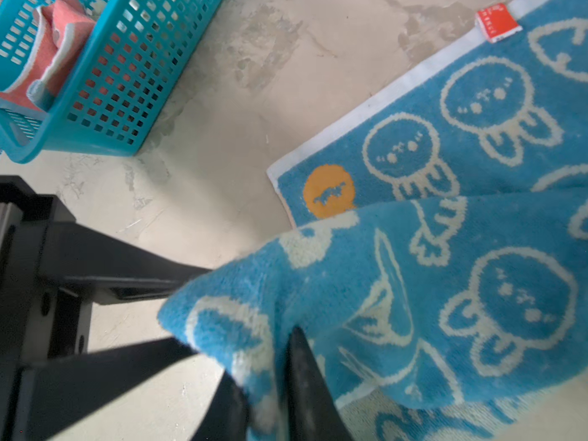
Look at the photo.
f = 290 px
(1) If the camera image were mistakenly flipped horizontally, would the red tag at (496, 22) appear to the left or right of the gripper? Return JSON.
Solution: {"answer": "left"}
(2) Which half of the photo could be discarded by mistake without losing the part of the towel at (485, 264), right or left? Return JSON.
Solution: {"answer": "left"}
